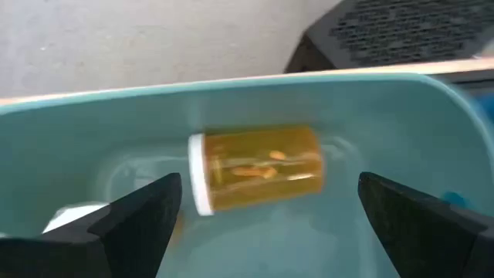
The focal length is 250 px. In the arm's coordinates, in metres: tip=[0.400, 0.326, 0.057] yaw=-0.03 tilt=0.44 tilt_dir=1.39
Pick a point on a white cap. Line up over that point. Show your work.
White cap: pixel (200, 174)
Going straight down, the gripper lands at: (265, 181)
Error right in the image: about -0.033 m
Error up in the image: about 0.004 m
Image right, in the arm's axes = (cos(yaw), sin(yaw)) = (cos(-0.03), sin(-0.03)) = (1.000, -0.030)
Image up, in the arm's axes = (-sin(yaw), cos(yaw)) = (0.030, 1.000)
Move = error right * image right + error up * image up = -0.033 * (1.000, -0.030) + 0.004 * (0.030, 1.000) = (-0.033, 0.005) m
Goal = tip + move = (0.400, 0.326) + (-0.033, 0.005) = (0.367, 0.331) m
Distance to move = sqrt((-0.033)^2 + 0.005^2) = 0.033 m
Lined up to begin with (within 0.02 m)? 0.033 >= 0.02, so no
